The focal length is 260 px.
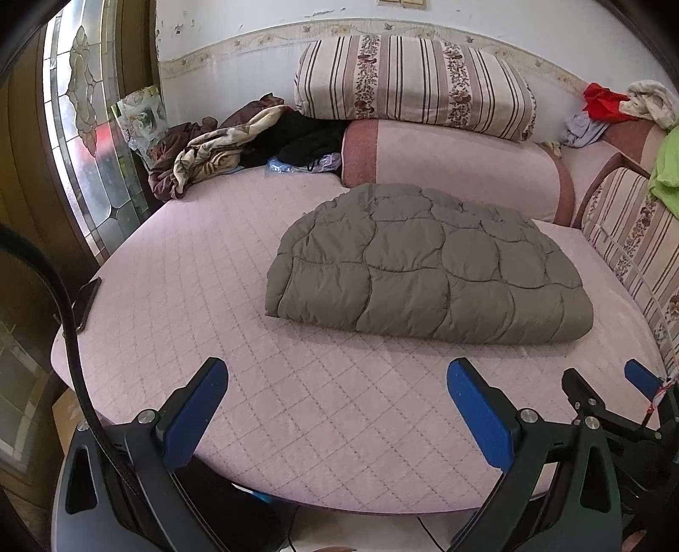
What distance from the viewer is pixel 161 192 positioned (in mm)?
654

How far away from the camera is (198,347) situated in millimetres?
321

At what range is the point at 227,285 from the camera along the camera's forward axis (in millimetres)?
414

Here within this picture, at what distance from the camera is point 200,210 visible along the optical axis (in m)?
0.622

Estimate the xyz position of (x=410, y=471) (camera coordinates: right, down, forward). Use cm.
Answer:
(7.5, 19.6, 21.3)

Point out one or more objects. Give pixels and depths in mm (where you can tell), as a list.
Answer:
- olive-grey quilted puffer jacket (429, 268): 308 mm
- phone (87, 302)
- pink quilted bed (212, 263): 458 mm

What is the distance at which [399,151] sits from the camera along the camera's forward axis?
662mm

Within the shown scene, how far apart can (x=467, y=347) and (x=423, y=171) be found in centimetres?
54.3

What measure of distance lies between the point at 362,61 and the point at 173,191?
700 mm

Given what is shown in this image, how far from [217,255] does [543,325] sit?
0.573 m

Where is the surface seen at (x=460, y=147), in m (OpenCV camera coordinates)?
(0.358, -0.401, 0.629)

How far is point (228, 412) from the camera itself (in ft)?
0.854

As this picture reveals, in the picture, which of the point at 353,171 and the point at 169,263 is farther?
the point at 353,171

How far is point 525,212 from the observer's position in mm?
659

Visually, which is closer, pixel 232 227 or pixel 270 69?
pixel 232 227

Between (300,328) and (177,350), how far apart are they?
0.610 ft

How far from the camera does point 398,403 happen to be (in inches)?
10.64

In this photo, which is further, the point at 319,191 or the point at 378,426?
the point at 319,191
